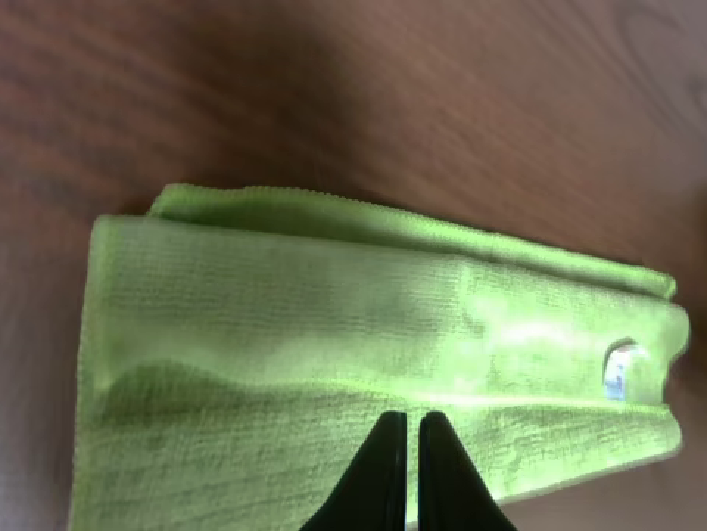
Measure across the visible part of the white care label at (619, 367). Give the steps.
Physical size ≈ 3.3 cm
Endpoints: (608, 397), (628, 344)
Size in pixels = √((628 − 608)² + (397 − 344)²) = 57 px
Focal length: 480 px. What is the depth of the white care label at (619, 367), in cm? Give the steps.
Distance = focal length × physical size / size in pixels = 480 × 3.3 / 57 = 27.8 cm
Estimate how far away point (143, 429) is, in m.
0.137
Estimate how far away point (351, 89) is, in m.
0.200
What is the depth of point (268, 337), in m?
0.152
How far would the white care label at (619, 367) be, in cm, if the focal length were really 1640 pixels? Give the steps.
Distance = focal length × physical size / size in pixels = 1640 × 3.3 / 57 = 94.9 cm
